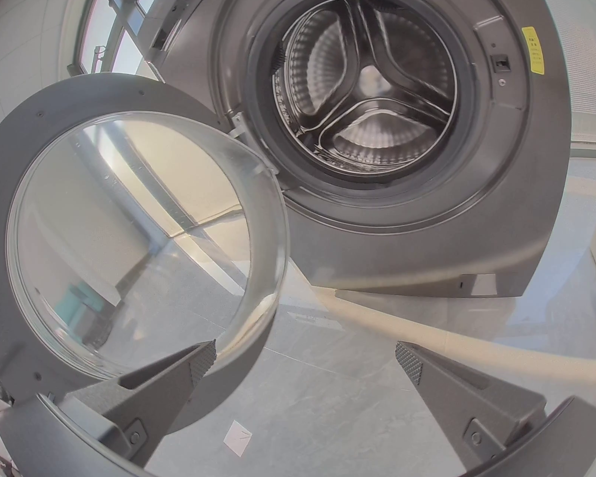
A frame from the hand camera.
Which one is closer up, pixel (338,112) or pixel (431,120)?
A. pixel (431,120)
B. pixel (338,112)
A
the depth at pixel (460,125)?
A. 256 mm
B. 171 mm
B
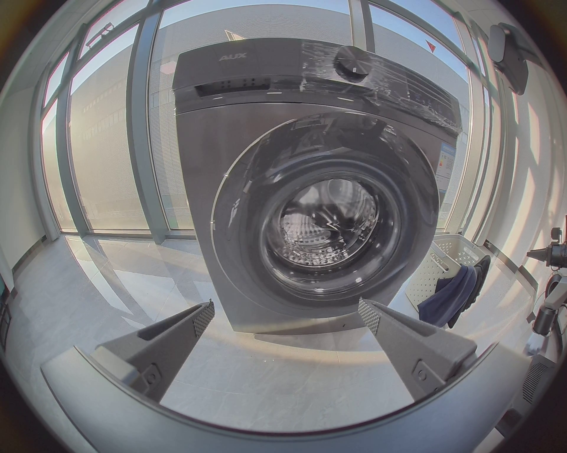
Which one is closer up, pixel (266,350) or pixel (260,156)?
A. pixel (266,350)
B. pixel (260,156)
B
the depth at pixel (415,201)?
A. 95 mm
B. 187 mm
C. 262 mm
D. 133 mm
C
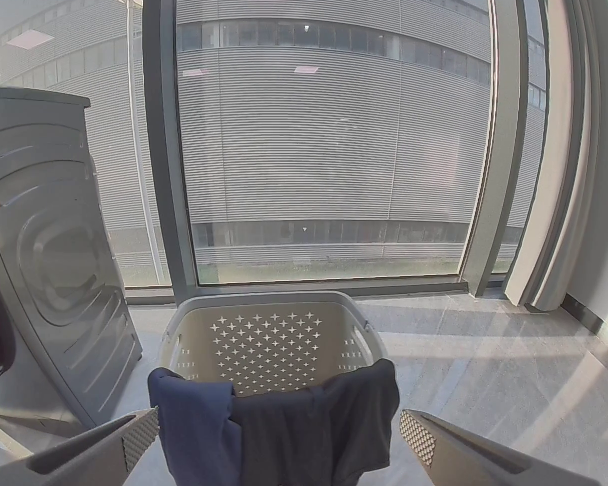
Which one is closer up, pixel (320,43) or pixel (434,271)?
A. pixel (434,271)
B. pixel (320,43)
B
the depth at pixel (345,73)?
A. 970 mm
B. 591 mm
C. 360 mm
A
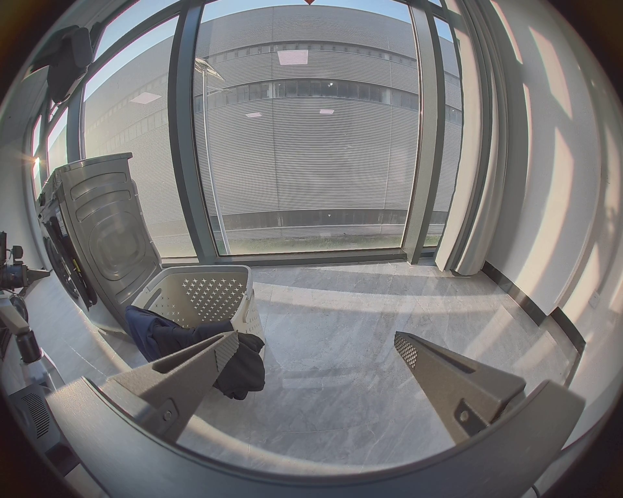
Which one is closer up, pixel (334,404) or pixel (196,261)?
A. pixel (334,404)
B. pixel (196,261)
A
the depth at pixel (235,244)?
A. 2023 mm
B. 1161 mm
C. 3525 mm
B
